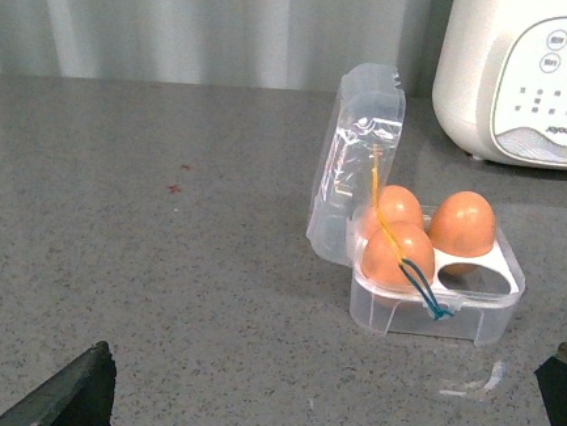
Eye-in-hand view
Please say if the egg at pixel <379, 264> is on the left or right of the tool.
right
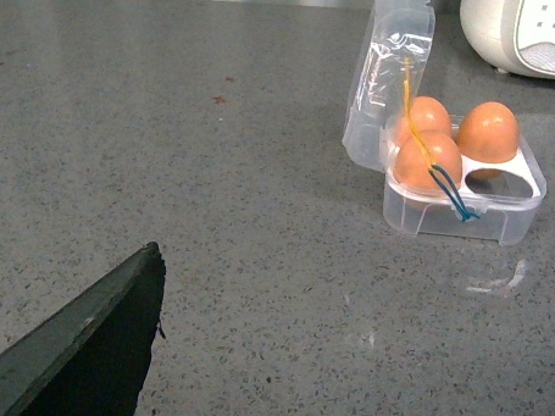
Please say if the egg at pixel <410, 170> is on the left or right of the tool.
right
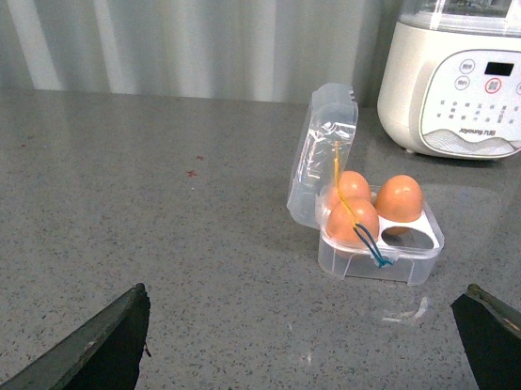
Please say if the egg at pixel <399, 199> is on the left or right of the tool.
right
